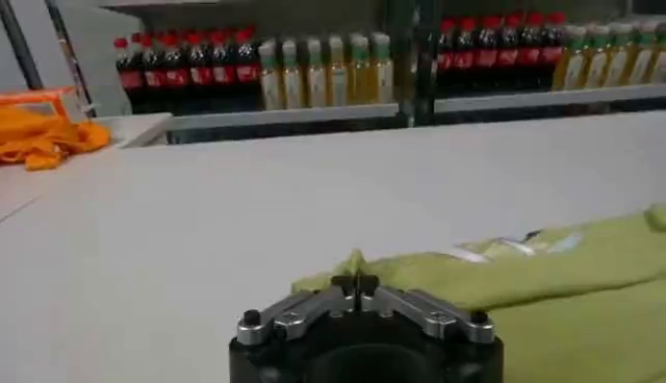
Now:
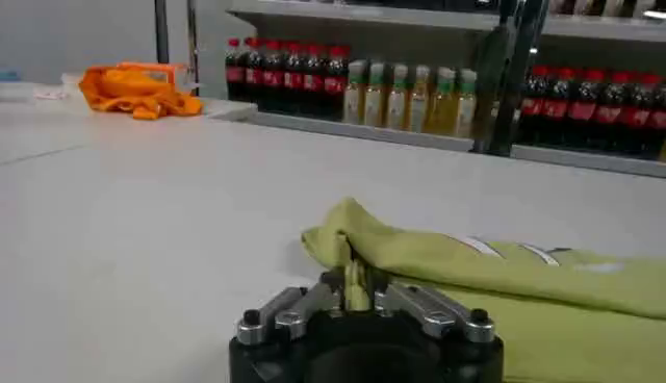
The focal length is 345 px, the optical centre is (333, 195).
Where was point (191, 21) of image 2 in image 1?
[58, 26]
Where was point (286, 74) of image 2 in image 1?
[192, 70]
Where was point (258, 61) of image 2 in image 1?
[156, 61]
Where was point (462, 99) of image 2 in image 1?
[380, 65]
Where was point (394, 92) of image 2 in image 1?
[313, 69]
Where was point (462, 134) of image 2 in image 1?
[386, 99]
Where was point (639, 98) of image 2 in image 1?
[530, 38]
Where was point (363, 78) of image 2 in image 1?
[277, 60]
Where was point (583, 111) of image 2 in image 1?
[487, 58]
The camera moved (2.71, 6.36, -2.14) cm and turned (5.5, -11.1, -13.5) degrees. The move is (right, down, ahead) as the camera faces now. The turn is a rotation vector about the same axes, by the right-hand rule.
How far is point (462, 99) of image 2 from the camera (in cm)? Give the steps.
In image 1: (380, 65)
Lens distortion: small
With the camera's turn undone = (380, 65) rotated by (-5.5, 11.1, 13.5) degrees = (474, 118)
Parallax in y = 118 - 99 = 19 px
Pixels from centre = 118 - 195 = -77 px
Depth = (focal length × move down - pixels from centre × move ahead) / parallax = (345 × 6.36 - (-77) × (-2.14)) / 19 = (2194.2 - 164.78) / 19 = 2029.42 / 19 = 106.8 cm
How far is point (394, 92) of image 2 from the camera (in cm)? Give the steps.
In image 1: (313, 69)
Lens distortion: small
With the camera's turn undone = (313, 69) rotated by (-5.5, 11.1, 13.5) degrees = (405, 110)
Parallax in y = 110 - 92 = 18 px
Pixels from centre = 110 - 195 = -85 px
Depth = (focal length × move down - pixels from centre × move ahead) / parallax = (345 × 6.36 - (-85) × (-2.14)) / 18 = (2194.2 - 181.9) / 18 = 2012.3 / 18 = 111.8 cm
